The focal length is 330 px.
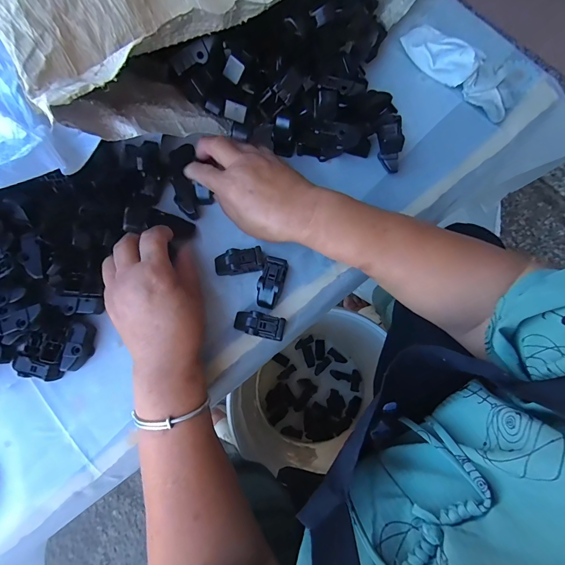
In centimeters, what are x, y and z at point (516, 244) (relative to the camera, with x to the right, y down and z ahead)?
(62.2, -10.0, 86.5)

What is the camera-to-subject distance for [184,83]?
30.9 centimetres

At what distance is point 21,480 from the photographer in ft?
0.960

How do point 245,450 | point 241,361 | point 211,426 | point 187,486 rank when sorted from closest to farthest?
point 187,486 → point 211,426 → point 241,361 → point 245,450

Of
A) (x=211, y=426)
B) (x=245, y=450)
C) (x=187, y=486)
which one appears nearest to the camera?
(x=187, y=486)

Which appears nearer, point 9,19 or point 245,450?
point 9,19

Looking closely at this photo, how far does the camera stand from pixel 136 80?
295mm

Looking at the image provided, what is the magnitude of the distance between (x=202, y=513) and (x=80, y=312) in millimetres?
210

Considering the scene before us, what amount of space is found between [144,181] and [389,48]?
1.099 feet

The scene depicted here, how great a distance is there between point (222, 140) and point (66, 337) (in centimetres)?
23.7

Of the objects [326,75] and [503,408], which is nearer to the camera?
[503,408]

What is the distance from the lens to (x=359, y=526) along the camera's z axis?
227 mm

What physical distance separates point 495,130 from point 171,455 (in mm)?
465

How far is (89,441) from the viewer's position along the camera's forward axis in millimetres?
299

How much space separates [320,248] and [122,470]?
0.909 ft

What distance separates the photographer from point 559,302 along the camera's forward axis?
224 mm

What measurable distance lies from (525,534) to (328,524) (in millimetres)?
108

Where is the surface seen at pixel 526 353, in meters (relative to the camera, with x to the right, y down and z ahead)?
(0.175, 0.051, 0.233)

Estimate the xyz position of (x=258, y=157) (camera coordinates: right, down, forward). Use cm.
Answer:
(-2.3, -11.9, 30.9)

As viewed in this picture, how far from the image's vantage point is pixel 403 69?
1.299 feet

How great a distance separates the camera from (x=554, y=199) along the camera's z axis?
2.908ft

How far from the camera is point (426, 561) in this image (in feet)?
0.646

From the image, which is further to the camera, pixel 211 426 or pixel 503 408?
pixel 211 426
